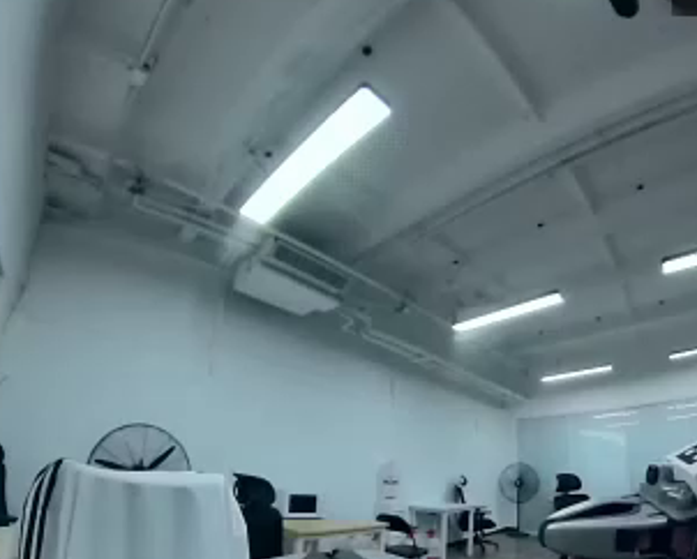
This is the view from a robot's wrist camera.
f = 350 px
Query: Is point column 56, row 336 nearer to the camera than point column 573, row 206, or the other way round? Answer in a sentence.
Result: Measured from the camera, the closer of point column 573, row 206 and point column 56, row 336 is point column 56, row 336.
Query: So how far is point column 573, row 206 from point column 504, row 236? Answer in a sentence.
Result: From point column 573, row 206 to point column 504, row 236 it is 0.80 meters.
Query: Tell me if point column 261, row 502 is farther away than point column 278, row 426.
Result: no
Query: what is distance of point column 538, row 234 to the camera
Answer in a sentence.
Result: Relative to the camera, point column 538, row 234 sits at a depth of 3.72 meters.
Query: Between point column 538, row 234 and point column 261, row 502, what's the distance? Answer in a sentence.
Result: The real-world distance between point column 538, row 234 and point column 261, row 502 is approximately 3.77 meters.
